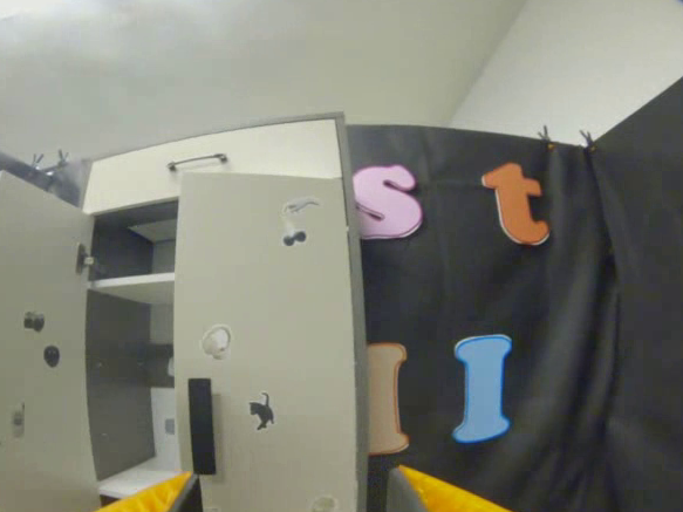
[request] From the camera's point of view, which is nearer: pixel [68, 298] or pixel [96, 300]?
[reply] Closer: pixel [68, 298]
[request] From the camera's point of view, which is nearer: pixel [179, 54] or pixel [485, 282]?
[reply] Closer: pixel [485, 282]
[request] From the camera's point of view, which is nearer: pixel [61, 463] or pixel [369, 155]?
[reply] Closer: pixel [61, 463]
